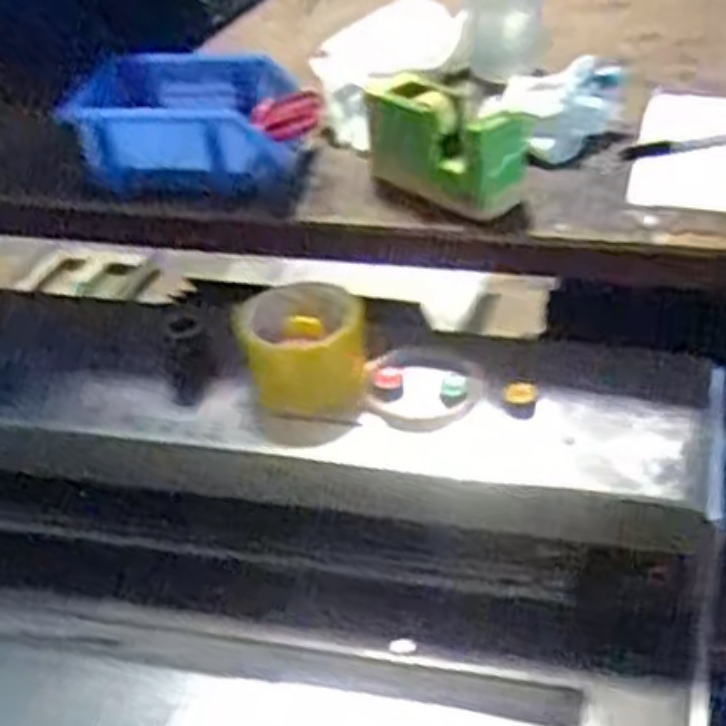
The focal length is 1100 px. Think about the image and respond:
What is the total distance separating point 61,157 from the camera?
89.6 cm

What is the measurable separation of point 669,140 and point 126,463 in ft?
1.679

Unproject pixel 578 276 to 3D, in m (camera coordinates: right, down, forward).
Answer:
(0.168, -0.068, 0.848)

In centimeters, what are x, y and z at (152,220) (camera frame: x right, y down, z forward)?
(-17.0, -11.6, 91.5)

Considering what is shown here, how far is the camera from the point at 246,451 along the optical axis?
2.648ft

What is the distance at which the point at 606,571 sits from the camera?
793mm

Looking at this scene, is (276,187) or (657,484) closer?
(657,484)

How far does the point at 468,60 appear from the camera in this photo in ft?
3.542

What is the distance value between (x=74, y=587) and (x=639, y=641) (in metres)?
0.460

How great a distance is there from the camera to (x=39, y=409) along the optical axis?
2.806 ft

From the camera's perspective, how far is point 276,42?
1294mm

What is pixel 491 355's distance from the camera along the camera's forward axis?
920 mm

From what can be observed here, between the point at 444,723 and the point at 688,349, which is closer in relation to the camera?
the point at 444,723

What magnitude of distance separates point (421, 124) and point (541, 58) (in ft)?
1.060

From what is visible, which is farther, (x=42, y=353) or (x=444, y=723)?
(x=42, y=353)

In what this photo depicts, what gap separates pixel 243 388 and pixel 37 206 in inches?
9.79

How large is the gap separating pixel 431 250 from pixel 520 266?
7.0 centimetres

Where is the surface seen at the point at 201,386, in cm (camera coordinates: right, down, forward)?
(-12.2, 1.7, 85.8)

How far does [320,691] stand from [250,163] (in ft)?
1.305

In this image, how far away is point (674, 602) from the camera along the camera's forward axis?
79.4cm

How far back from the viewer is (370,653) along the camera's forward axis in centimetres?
78.3
